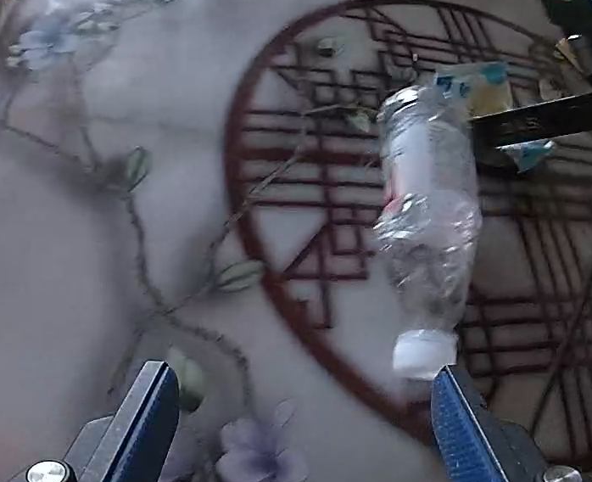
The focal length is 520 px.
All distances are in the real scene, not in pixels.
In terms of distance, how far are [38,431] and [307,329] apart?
150 millimetres

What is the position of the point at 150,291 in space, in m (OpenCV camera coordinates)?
(-0.078, 0.027, 0.271)

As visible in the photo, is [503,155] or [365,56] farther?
[365,56]

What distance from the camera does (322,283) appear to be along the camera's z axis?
0.292 m

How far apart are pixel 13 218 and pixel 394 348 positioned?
230 millimetres

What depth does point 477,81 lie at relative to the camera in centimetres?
37.4

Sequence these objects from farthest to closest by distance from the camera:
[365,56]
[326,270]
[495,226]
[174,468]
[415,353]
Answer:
[365,56]
[495,226]
[326,270]
[415,353]
[174,468]

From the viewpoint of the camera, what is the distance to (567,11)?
0.206 meters

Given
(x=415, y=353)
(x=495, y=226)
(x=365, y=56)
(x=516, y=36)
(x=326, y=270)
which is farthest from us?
(x=516, y=36)

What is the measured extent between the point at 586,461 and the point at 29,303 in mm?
334

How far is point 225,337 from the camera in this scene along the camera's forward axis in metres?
0.267

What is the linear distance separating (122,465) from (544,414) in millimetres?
267

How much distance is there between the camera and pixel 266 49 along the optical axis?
38.3 centimetres

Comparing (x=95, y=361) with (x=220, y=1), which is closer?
(x=95, y=361)

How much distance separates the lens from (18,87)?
325mm

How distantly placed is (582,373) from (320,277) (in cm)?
18.1

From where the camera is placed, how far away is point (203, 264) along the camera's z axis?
0.285 m

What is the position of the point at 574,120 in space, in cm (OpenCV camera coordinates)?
(13.0, -5.6, 21.5)

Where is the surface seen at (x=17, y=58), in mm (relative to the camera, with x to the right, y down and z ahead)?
(-211, -138, 339)

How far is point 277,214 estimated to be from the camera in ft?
1.017

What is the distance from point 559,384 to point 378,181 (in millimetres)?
175

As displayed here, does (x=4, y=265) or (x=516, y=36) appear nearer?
(x=4, y=265)

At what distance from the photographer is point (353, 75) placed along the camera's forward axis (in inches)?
15.17
